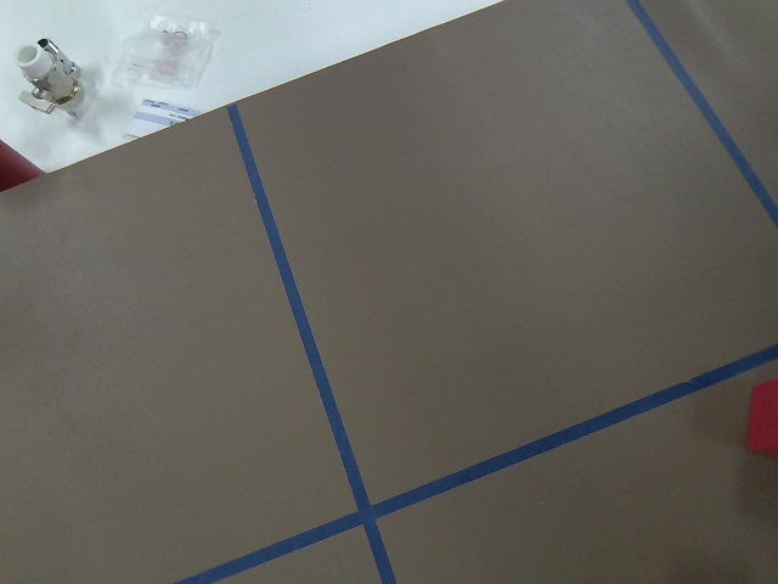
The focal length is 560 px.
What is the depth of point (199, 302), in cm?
49.8
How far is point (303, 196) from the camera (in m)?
0.519
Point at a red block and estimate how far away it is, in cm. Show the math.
Location: (762, 426)
Opposite edges: (762, 383), (762, 453)
Size in the image = 453 - 383 = 70 px
True size ≈ 5.1 cm
Distance = focal length · true size / size in the image = 560 · 5.1 / 70 = 40.8 cm
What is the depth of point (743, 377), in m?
0.436
